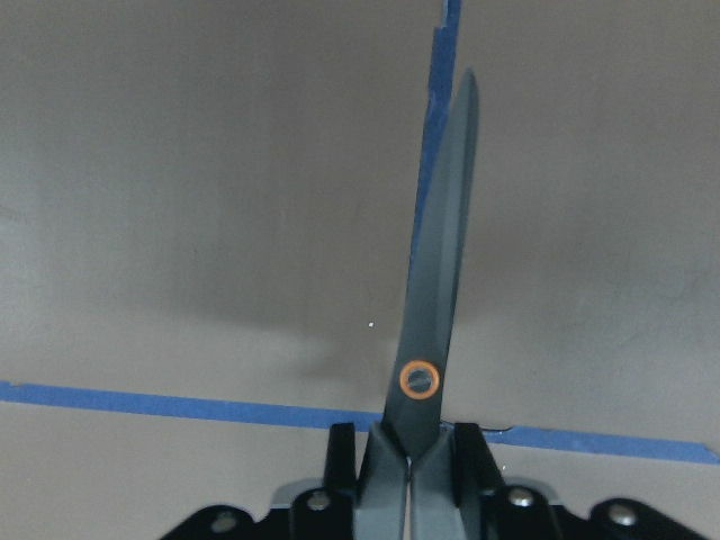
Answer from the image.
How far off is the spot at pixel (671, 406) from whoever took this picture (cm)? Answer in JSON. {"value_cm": 23.4}
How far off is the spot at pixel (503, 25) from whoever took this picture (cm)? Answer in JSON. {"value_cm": 20.8}
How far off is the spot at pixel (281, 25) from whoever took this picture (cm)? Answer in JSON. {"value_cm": 21.0}
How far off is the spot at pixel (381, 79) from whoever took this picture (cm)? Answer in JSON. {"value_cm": 21.1}
